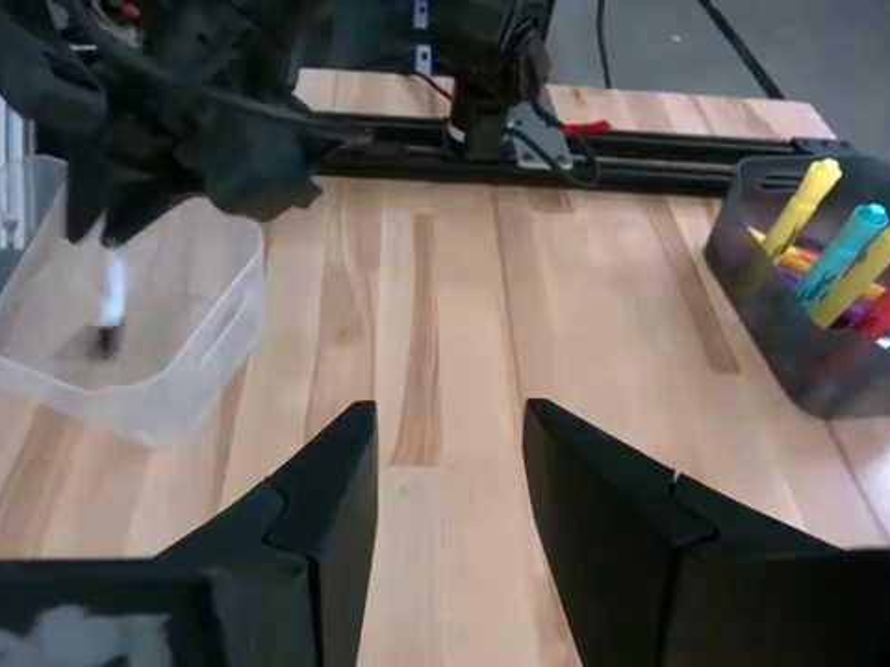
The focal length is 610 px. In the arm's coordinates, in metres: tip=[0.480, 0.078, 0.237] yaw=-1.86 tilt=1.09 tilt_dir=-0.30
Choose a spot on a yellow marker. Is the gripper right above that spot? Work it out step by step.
Yellow marker: at (824, 175)
Where the gripper would land: below the image
Offset right in the image ~ 0.269 m
Offset up in the image ~ 0.281 m
Image right, in the arm's axes = (cos(yaw), sin(yaw)) = (cos(-1.86), sin(-1.86)) = (-0.285, -0.958)
Image up, in the arm's axes = (-sin(yaw), cos(yaw)) = (0.958, -0.285)
Move = offset right * image right + offset up * image up = 0.269 * (-0.285, -0.958) + 0.281 * (0.958, -0.285) = (0.193, -0.338) m
New position = tip + move = (0.480, 0.078) + (0.193, -0.338) = (0.673, -0.260) m
Distance to move = sqrt(0.193**2 + (-0.338)**2) = 0.389 m
Lined up (within 0.02 m)? 0.389 >= 0.02, so no
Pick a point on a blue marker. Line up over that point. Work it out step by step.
Blue marker: at (864, 225)
Where the gripper would land: below the image
Offset right in the image ~ 0.272 m
Offset up in the image ~ 0.231 m
Image right, in the arm's axes = (cos(yaw), sin(yaw)) = (cos(-1.86), sin(-1.86)) = (-0.285, -0.958)
Image up, in the arm's axes = (-sin(yaw), cos(yaw)) = (0.958, -0.285)
Move = offset right * image right + offset up * image up = 0.272 * (-0.285, -0.958) + 0.231 * (0.958, -0.285) = (0.144, -0.326) m
New position = tip + move = (0.480, 0.078) + (0.144, -0.326) = (0.624, -0.248) m
Distance to move = sqrt(0.144**2 + (-0.326)**2) = 0.356 m
Lined up already (within 0.02 m)? 0.356 >= 0.02, so no
